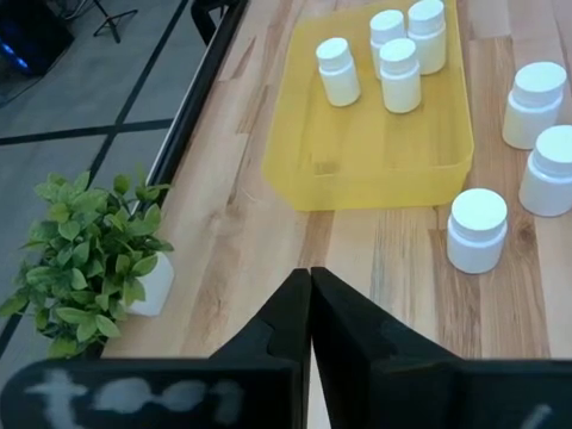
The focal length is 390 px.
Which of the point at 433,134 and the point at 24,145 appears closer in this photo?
the point at 433,134

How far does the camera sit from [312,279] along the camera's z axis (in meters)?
0.096

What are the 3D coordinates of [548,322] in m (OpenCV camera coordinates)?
(0.194, 0.080, 0.286)

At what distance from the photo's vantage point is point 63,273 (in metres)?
0.322

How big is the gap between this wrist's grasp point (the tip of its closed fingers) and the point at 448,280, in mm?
253

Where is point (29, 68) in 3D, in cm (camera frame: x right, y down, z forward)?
(-172.4, -97.9, 253.4)

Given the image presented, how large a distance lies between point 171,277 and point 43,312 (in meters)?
0.120

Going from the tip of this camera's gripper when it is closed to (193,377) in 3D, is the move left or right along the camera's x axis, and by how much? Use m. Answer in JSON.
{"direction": "left", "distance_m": 0.016}

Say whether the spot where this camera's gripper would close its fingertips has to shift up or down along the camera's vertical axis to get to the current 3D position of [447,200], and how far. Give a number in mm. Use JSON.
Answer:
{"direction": "up", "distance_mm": 33}

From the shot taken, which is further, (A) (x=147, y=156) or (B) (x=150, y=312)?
(A) (x=147, y=156)

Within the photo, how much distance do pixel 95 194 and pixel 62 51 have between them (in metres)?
3.019

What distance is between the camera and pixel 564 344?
0.905ft

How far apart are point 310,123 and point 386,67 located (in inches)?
4.57

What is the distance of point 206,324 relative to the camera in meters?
0.376

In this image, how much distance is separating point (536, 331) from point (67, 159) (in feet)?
7.320

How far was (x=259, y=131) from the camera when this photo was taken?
1.642 ft

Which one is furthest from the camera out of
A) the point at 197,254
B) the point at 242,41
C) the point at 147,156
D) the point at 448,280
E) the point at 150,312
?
the point at 147,156

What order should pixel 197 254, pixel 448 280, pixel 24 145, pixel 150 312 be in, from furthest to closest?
pixel 24 145
pixel 197 254
pixel 150 312
pixel 448 280

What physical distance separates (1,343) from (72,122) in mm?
1285

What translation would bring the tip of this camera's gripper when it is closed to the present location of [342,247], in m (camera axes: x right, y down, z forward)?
(0.046, 0.012, 0.264)

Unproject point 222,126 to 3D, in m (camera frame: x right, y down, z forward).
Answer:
(-0.088, -0.120, 0.530)

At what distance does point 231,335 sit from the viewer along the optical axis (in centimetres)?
36.1

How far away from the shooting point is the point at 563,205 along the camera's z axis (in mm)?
311

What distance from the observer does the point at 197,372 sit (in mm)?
33

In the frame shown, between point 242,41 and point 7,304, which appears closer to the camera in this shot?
point 7,304

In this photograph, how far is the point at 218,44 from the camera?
62.7 centimetres

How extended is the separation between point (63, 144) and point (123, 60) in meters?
0.694
